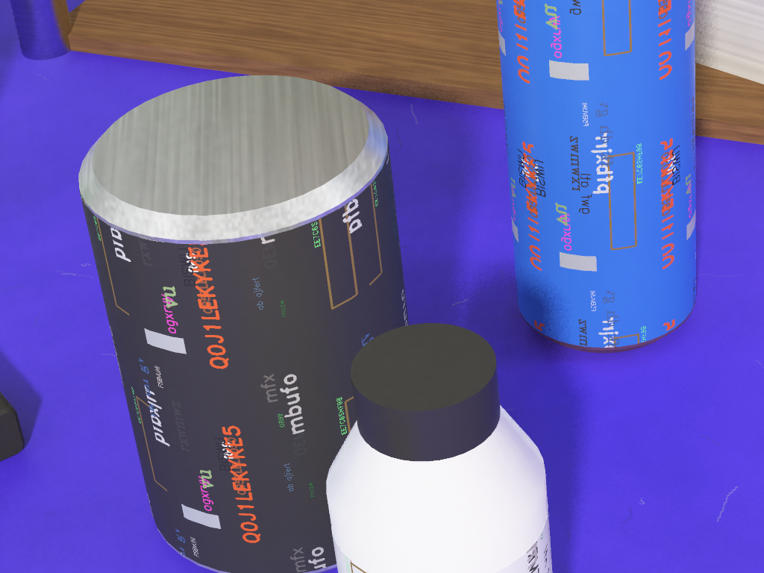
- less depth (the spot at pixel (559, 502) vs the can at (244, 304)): the can at (244, 304)
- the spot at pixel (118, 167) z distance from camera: 43.0 centimeters
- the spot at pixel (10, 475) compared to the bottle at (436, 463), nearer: the bottle at (436, 463)
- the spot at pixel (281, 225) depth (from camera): 40.8 centimeters
